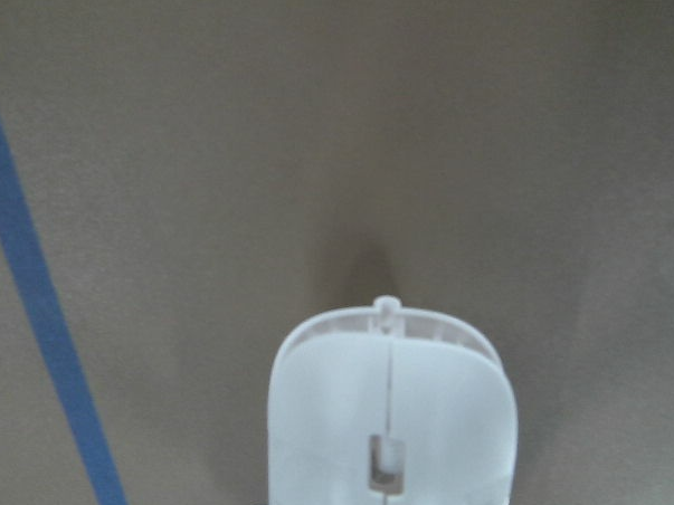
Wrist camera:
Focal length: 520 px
I'd like the distance from the camera to the point at (x=666, y=135). In m, please. A rough figure will do. Digits only. -> 0.12
From where the camera sits, does the point at (x=243, y=465) lie nearer than the point at (x=271, y=436)? -> No
Could you estimate how far the point at (x=398, y=115) is from the camera? In m, please. A rough figure will do. Digits only. -> 0.12
